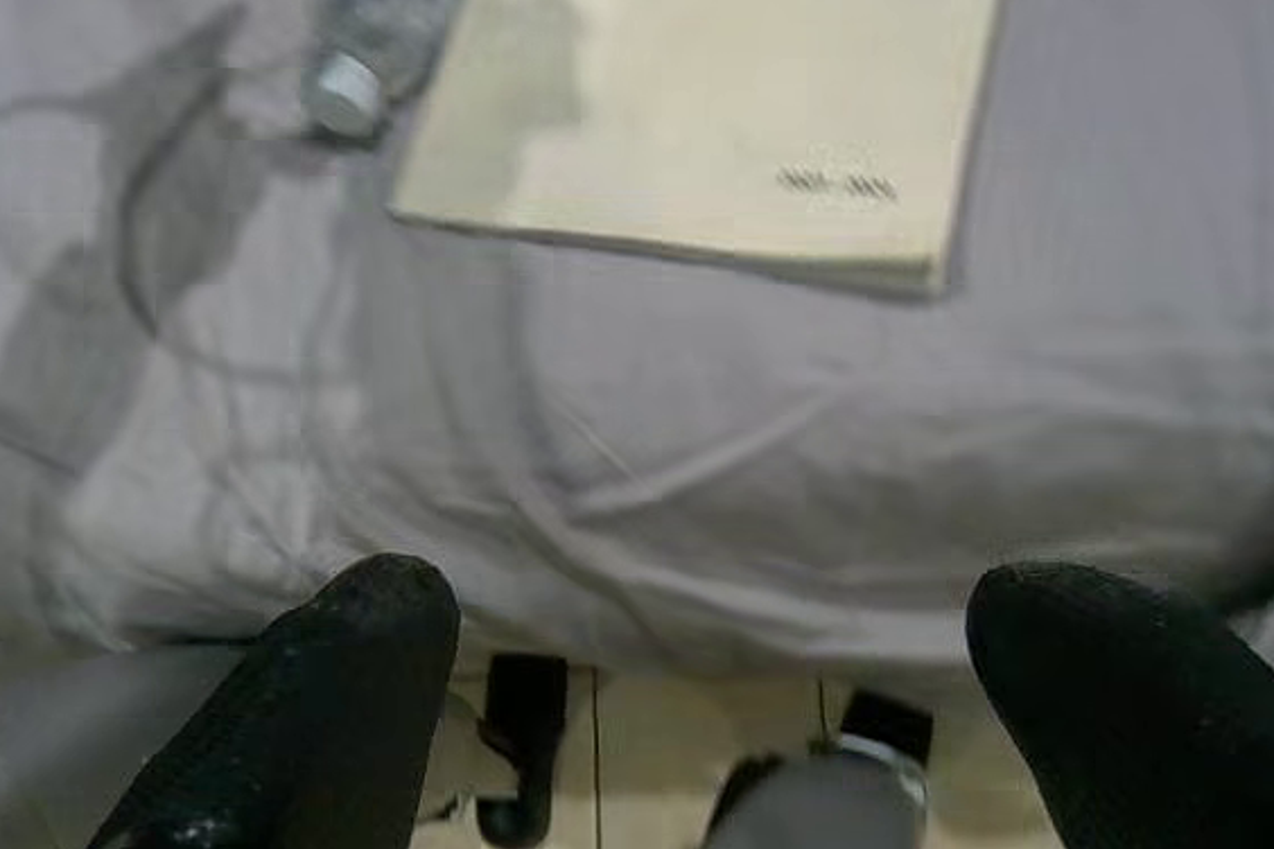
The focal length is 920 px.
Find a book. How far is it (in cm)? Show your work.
Pixel: (769, 132)
Endpoints: (438, 68), (967, 148)
Apparent size = √((967 − 438)² + (148 − 68)²) = 535 px
Real size ≈ 17.8 cm
Depth = focal length × real size ÷ apparent size = 920 × 17.8 ÷ 535 = 30.6 cm
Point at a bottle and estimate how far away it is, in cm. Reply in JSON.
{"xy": [378, 41], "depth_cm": 31.9}
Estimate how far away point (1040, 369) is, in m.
0.265
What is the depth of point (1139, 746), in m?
0.075
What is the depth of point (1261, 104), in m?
0.255
